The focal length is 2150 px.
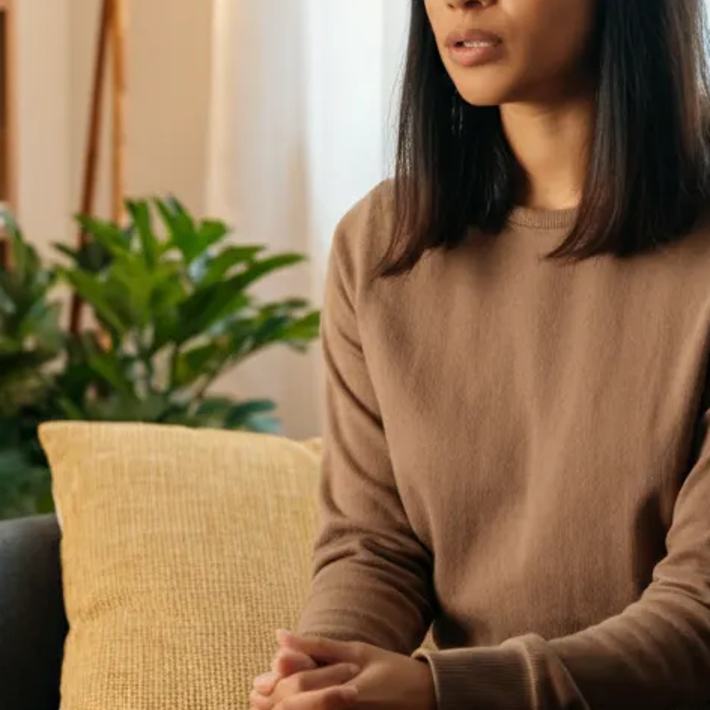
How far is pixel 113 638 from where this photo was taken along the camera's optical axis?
7.02 feet

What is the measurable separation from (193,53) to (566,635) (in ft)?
7.10

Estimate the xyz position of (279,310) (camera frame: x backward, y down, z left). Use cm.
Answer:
(-325, -7, 12)

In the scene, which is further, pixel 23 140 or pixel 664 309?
pixel 23 140

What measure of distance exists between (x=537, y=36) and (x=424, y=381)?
31cm

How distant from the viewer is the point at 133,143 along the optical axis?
3856mm

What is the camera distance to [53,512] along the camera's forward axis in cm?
277

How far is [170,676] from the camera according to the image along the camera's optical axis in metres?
2.09

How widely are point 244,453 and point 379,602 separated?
1.60 ft

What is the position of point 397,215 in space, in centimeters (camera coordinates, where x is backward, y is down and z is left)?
(-195, -13, -4)

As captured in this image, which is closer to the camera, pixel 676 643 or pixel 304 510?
pixel 676 643

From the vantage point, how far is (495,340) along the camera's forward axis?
185cm

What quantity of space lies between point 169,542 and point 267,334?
0.80 meters

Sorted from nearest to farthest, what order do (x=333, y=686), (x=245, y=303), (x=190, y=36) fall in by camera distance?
1. (x=333, y=686)
2. (x=245, y=303)
3. (x=190, y=36)

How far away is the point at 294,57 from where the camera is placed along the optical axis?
3.35m

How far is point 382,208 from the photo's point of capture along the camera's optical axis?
1.98 m

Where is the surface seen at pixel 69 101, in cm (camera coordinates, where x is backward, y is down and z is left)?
(-399, -47, 53)

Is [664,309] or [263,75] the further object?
[263,75]

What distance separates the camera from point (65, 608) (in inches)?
88.9

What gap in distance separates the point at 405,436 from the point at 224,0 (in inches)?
68.1

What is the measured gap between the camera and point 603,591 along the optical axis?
5.75 feet

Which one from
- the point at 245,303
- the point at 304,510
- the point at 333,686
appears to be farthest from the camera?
the point at 245,303

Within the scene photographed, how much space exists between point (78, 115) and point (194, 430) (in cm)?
176
